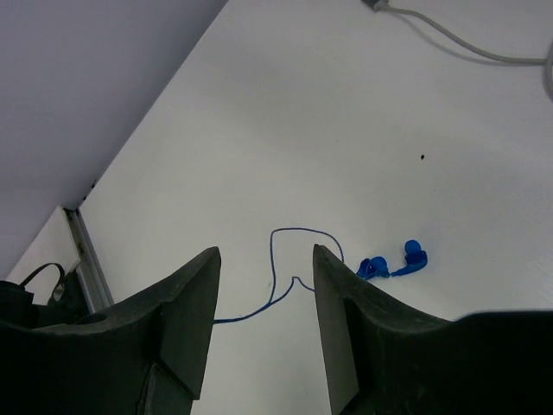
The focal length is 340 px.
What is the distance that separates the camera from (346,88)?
369 millimetres

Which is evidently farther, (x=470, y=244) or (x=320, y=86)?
(x=320, y=86)

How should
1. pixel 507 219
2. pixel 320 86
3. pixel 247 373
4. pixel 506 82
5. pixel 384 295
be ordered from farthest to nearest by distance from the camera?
pixel 320 86, pixel 247 373, pixel 506 82, pixel 507 219, pixel 384 295

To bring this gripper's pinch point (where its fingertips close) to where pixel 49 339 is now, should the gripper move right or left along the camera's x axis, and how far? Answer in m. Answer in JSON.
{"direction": "left", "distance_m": 0.023}

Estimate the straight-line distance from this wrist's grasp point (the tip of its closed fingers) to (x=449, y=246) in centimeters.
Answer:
17.3

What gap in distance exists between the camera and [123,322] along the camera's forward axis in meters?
0.069

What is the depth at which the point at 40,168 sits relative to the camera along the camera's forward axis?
2.035ft

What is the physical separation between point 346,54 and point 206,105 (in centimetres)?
22.4

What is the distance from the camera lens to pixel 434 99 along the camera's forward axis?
1.002 feet

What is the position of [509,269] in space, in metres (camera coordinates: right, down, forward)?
(0.158, 0.041, 0.231)

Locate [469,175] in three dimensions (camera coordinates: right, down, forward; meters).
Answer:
(0.150, -0.027, 0.266)

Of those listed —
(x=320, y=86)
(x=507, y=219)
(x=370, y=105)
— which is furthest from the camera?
(x=320, y=86)

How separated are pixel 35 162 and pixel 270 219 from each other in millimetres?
507

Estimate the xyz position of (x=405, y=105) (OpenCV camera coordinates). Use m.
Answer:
(0.120, -0.099, 0.320)

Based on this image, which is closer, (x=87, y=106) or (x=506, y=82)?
(x=506, y=82)

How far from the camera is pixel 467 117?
11.15 inches

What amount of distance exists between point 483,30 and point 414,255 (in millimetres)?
214

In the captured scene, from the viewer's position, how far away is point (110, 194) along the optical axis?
0.584m

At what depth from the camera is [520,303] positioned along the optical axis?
22.1cm

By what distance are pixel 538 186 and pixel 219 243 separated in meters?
0.302

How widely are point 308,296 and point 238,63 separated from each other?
363 mm

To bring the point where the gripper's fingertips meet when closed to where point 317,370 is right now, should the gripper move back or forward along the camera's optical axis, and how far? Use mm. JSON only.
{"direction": "forward", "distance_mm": 131}

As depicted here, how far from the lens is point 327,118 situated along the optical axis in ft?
1.209

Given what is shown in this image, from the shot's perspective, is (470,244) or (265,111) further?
(265,111)

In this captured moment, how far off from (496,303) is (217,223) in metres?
0.289

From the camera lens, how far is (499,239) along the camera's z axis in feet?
0.787

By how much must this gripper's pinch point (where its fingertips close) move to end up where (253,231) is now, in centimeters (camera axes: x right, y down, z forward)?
(-2.2, 0.4, 22.3)
